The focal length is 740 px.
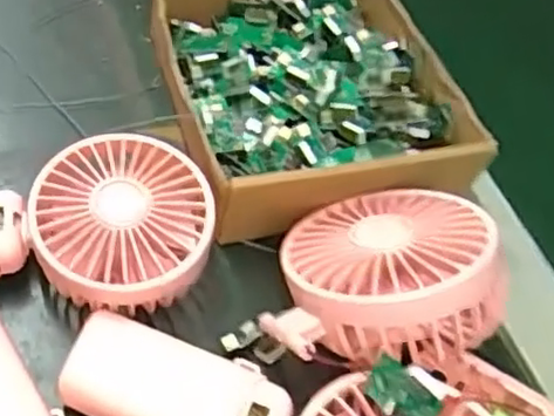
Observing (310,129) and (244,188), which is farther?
(310,129)

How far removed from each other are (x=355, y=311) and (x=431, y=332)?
0.131ft

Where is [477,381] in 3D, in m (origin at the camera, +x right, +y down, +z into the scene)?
(0.078, 0.070, 0.352)

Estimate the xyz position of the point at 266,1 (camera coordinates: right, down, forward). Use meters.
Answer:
(-0.006, -0.128, 0.463)

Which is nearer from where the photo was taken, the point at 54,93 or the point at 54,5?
the point at 54,93

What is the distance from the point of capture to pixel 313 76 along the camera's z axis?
43.8 cm

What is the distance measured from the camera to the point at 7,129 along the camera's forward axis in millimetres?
413

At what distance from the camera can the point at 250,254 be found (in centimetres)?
39.7

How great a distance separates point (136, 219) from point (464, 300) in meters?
0.14

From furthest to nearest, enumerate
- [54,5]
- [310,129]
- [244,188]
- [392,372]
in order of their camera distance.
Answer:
[54,5], [310,129], [244,188], [392,372]

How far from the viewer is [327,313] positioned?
33.5cm

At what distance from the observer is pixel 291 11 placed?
46.9 cm

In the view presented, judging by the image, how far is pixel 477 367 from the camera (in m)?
0.35

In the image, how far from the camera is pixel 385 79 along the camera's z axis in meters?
0.44

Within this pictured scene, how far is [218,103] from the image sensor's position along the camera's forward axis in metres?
0.41

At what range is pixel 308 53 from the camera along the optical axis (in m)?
0.44

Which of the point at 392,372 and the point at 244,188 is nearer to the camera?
the point at 392,372

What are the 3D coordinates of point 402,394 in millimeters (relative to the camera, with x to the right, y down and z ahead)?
(45, 71, 321)

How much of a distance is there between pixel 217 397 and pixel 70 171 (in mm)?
126

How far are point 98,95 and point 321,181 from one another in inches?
5.82

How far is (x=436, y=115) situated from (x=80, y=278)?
217 millimetres

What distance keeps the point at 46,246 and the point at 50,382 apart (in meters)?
0.06

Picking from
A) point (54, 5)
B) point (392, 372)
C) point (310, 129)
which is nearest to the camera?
point (392, 372)
